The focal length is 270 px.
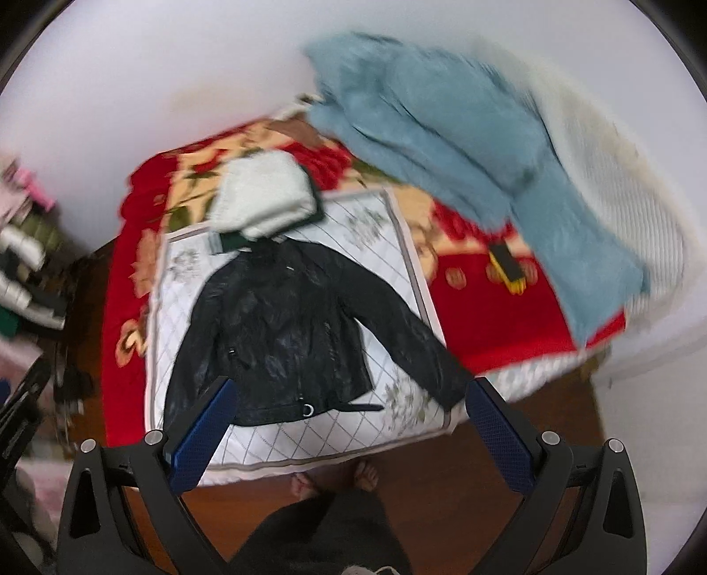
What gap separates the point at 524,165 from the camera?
68.0cm

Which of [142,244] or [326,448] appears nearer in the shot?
[326,448]

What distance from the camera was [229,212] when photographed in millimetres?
707

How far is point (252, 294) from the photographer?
735mm

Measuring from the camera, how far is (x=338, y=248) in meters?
0.806

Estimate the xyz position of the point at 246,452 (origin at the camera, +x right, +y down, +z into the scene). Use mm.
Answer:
(-276, 383, 579)

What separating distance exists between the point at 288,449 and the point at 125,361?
63.7cm

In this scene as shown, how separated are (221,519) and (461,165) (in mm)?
1747

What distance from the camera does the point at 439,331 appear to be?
0.705 m

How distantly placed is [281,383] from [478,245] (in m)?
0.715

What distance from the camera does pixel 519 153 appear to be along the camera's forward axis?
0.653m

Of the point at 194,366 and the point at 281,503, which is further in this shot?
the point at 281,503

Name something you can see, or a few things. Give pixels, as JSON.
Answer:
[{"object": "wooden floor", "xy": [460, 508]}]

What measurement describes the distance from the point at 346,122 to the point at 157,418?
1.221 m

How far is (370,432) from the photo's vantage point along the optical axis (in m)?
0.614

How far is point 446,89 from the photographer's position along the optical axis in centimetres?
63.4

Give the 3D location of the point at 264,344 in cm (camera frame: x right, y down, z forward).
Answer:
(-23.7, 11.3, 68.2)
